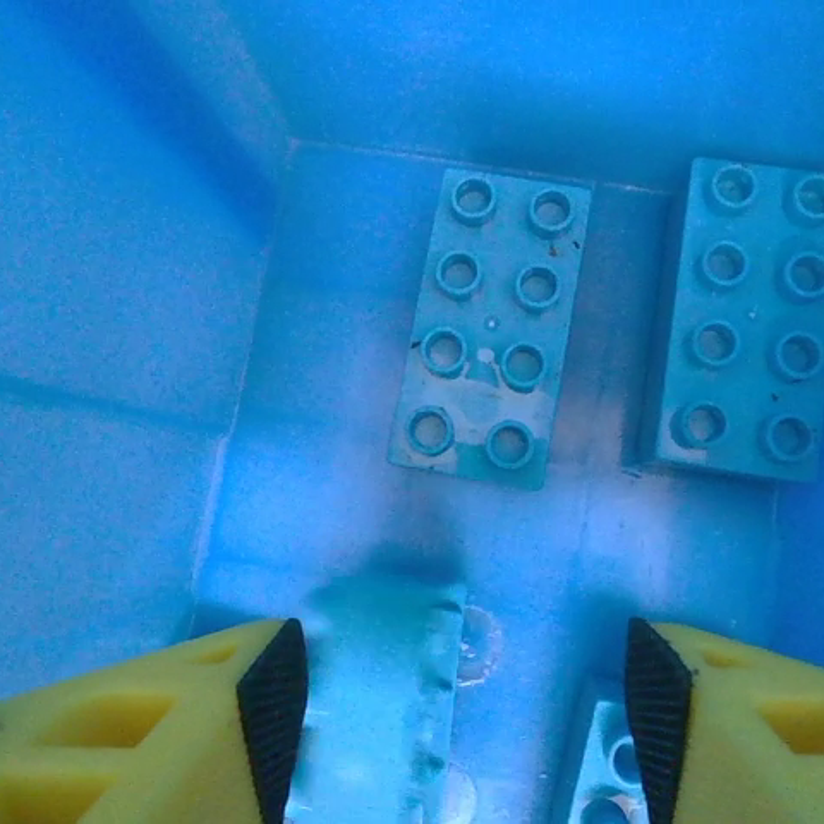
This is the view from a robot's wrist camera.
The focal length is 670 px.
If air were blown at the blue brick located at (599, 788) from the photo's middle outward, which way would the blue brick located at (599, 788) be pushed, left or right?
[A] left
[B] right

[B]

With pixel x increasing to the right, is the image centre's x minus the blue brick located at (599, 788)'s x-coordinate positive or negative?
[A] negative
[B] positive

[A]

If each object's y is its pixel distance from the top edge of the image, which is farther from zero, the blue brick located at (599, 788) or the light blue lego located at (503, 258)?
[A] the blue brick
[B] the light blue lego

[A]

